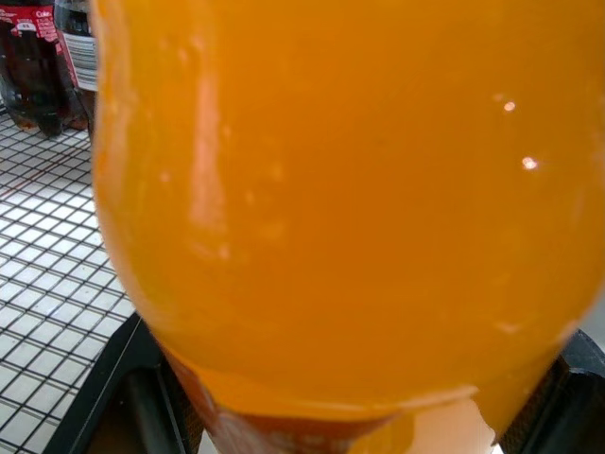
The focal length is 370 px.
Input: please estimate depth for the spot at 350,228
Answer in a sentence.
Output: Seen from the camera, the spot at 350,228 lies at a depth of 62 mm.
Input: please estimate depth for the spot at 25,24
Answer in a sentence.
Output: Seen from the camera, the spot at 25,24 lies at a depth of 254 mm.
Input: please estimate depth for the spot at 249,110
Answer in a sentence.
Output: Seen from the camera, the spot at 249,110 lies at a depth of 64 mm.
